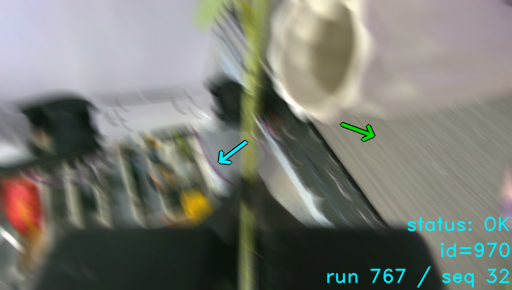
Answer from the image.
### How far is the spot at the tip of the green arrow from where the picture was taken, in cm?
37.9

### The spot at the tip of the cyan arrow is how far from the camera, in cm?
89.8

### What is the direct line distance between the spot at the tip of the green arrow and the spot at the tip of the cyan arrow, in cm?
59.5

